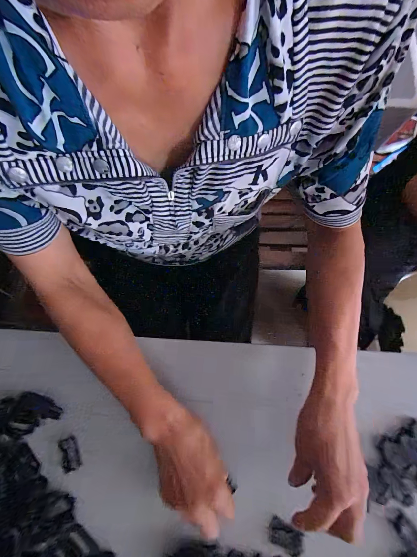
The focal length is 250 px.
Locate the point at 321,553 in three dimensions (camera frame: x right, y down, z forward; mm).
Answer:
(135, 330, 298)

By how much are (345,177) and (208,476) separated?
0.336m

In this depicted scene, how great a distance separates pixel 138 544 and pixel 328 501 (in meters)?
0.236

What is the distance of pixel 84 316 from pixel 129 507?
0.239 meters

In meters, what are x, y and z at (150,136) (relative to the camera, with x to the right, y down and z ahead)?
(-0.046, -0.115, 0.200)

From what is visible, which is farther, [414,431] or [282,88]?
[414,431]

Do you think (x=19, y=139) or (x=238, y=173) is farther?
(x=238, y=173)

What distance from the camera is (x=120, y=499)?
305mm

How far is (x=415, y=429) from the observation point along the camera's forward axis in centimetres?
32.0

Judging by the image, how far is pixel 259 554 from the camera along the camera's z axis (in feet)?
0.983

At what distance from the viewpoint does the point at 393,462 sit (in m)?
0.315

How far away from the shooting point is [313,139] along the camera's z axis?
0.223 metres

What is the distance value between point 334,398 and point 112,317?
10.90 inches

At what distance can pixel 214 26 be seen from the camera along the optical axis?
14.7 cm

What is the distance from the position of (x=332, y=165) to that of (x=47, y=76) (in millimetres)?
235

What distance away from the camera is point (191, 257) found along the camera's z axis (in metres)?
0.452

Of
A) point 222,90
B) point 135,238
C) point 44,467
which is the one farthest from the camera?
point 44,467

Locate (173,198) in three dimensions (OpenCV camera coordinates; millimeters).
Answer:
(-36, -81, 253)

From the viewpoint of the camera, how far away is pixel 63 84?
14.7 centimetres

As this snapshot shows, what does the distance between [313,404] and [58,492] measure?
1.087 feet

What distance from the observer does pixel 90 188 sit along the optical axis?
224 mm

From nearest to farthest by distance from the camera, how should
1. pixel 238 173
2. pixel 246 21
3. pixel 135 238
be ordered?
pixel 246 21 → pixel 238 173 → pixel 135 238

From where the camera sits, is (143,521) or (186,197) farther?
(143,521)
